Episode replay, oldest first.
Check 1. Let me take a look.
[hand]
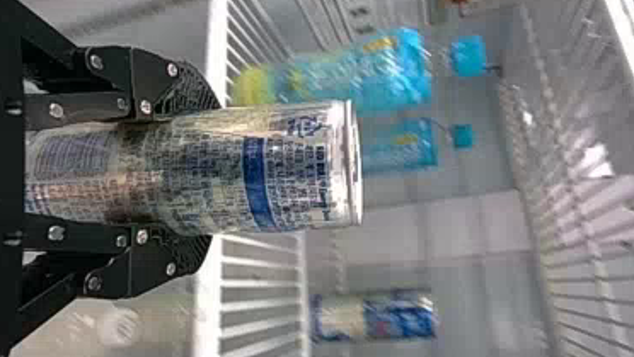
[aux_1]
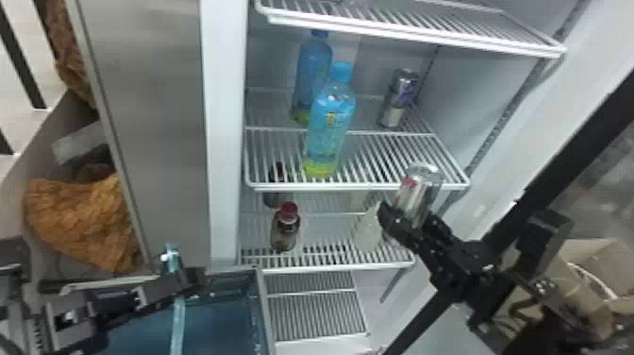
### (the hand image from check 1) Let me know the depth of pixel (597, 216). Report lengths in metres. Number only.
0.289

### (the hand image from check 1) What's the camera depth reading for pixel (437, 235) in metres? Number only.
0.527

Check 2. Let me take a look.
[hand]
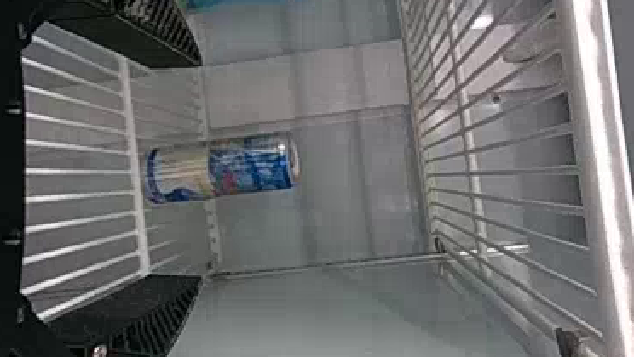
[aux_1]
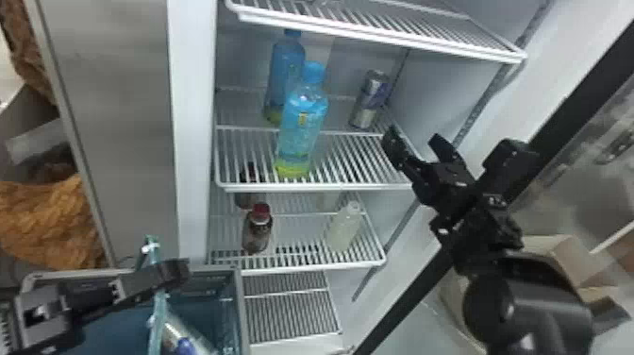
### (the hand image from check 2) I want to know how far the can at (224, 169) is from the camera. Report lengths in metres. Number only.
0.314

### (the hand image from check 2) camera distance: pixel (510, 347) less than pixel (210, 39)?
yes

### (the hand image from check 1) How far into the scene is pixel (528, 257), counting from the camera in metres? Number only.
0.488

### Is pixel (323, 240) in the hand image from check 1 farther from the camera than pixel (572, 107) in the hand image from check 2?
yes

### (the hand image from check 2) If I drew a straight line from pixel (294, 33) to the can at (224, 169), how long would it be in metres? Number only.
0.266

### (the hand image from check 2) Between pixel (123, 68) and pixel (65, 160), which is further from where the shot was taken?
pixel (65, 160)

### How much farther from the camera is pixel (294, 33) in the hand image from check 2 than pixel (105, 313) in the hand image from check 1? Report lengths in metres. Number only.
0.148

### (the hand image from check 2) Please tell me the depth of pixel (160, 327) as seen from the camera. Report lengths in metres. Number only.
0.137

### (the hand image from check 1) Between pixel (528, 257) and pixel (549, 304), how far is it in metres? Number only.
0.063

